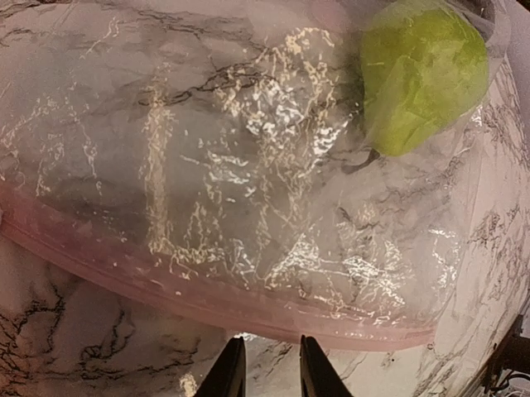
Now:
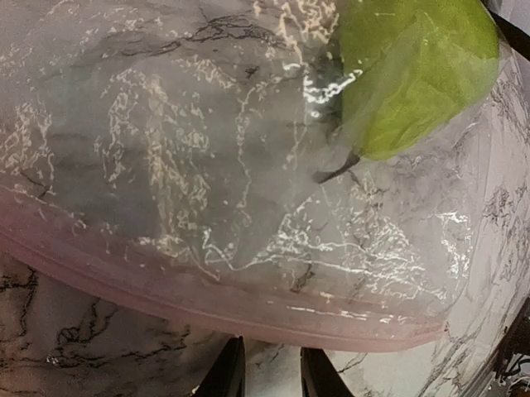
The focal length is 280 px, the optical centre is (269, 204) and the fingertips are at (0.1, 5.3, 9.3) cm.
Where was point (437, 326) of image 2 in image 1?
[427, 331]
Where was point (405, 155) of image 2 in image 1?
[402, 178]
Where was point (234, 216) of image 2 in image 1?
[256, 235]
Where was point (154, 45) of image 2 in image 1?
[167, 94]
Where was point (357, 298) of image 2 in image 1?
[355, 305]
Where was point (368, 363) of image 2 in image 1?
[357, 376]
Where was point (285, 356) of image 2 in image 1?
[285, 364]
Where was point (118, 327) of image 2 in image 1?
[136, 346]
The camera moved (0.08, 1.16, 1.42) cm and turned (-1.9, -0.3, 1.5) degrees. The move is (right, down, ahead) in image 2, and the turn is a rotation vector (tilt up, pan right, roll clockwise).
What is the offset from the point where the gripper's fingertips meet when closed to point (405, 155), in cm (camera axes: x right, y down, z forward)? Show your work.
In image 1: (402, 178)
Lens distortion: too large to triangulate
Depth by eye ≈ 14.2 cm
Right of the camera ≈ 7.5 cm
Down from the camera ≈ -2.8 cm
Offset = (right, down, depth) − fingertips = (7.5, -2.8, 14.2) − (0.1, 5.3, 9.3) = (7.4, -8.1, 4.9) cm
Would closing now pinch that exact spot? no
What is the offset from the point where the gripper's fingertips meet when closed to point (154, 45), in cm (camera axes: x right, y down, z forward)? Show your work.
In image 1: (167, 94)
Lens distortion: too large to triangulate
Depth by eye ≈ 8.2 cm
Right of the camera ≈ -4.1 cm
Down from the camera ≈ -5.6 cm
Offset = (right, down, depth) − fingertips = (-4.1, -5.6, 8.2) − (0.1, 5.3, 9.3) = (-4.2, -10.9, -1.1) cm
Would closing now pinch that exact spot? no
